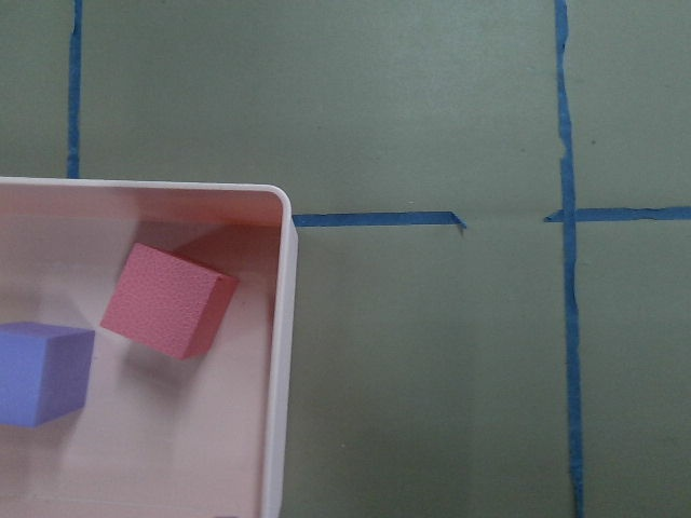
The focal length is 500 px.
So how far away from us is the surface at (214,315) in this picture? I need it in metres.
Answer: 0.364
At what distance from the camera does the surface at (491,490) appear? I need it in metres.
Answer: 0.377
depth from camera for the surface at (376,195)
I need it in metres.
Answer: 0.397
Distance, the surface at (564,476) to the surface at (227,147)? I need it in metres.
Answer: 0.365
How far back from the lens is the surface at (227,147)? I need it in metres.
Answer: 0.405
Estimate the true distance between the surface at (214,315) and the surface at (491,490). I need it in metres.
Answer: 0.246
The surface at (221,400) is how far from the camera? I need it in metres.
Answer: 0.388
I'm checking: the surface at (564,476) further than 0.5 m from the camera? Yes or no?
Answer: No
